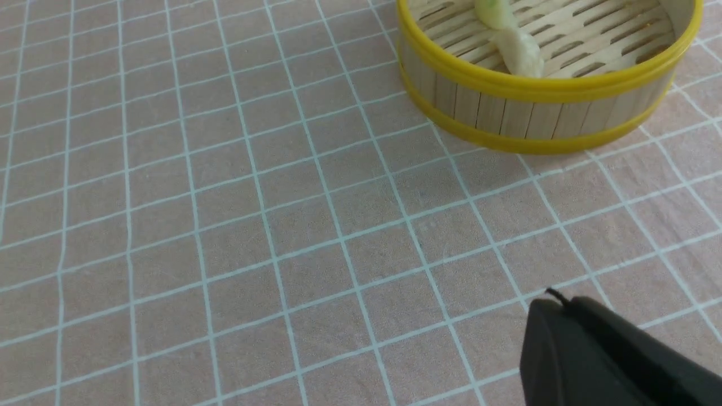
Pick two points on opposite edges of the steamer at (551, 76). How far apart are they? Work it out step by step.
Physical size ≈ 19.3 cm
Endpoints: (402, 76), (673, 76)
Size in the image = 673 - 402 = 271 px
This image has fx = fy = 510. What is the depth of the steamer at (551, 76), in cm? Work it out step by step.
Depth = focal length × physical size / size in the image = 510 × 19.3 / 271 = 36.3 cm
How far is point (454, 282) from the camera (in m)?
0.33
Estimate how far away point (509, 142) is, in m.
0.38
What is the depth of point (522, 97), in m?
0.34
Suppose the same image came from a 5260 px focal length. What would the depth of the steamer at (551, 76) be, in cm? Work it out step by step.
Depth = focal length × physical size / size in the image = 5260 × 19.3 / 271 = 374.6 cm
